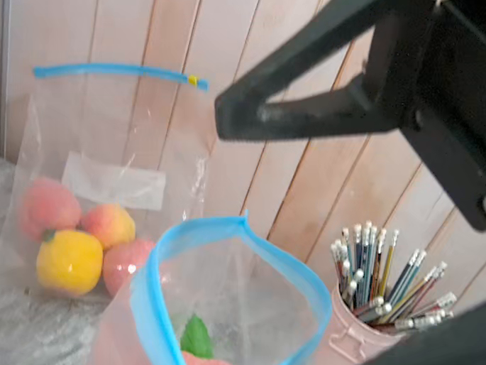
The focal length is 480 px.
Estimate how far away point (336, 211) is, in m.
0.647
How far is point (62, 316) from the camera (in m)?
0.539
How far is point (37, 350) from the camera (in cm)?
49.9
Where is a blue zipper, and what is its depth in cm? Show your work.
Position in the image: (101, 66)
Edge pixels: (34, 67), (205, 80)
Apparent size = √((205 − 34)² + (80 − 67)²) = 171 px
Real size ≈ 23.0 cm
Depth = focal length × real size / apparent size = 480 × 23.0 / 171 = 64.6 cm
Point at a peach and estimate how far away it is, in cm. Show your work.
Position in the image: (48, 208)
Edge pixels: (18, 216), (74, 196)
Apparent size = √((74 − 18)² + (216 − 196)²) = 59 px
Real size ≈ 6.4 cm
Depth = focal length × real size / apparent size = 480 × 6.4 / 59 = 52.1 cm
